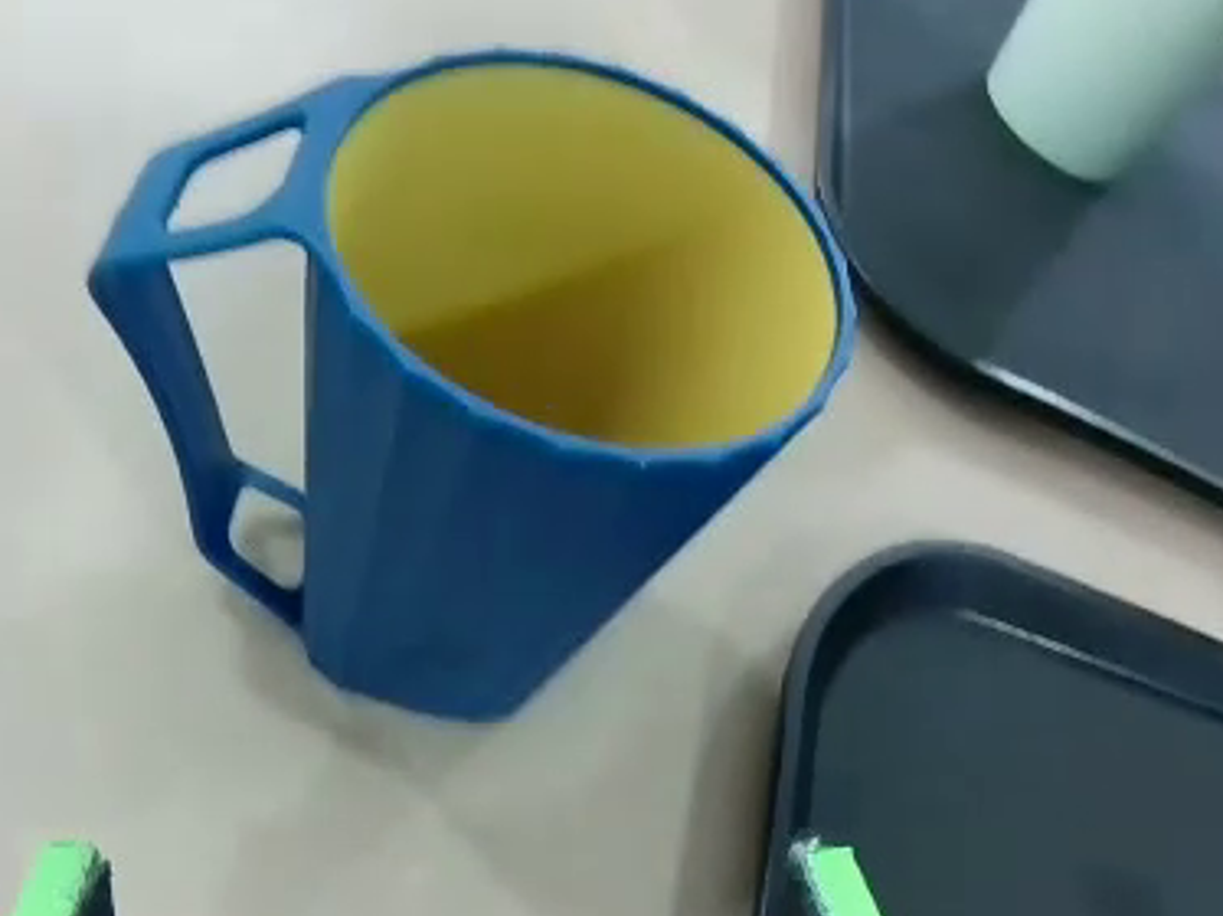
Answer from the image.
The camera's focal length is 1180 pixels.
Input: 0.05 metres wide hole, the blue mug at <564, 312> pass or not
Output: no
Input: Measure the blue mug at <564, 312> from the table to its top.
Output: Its top is 0.120 metres up.
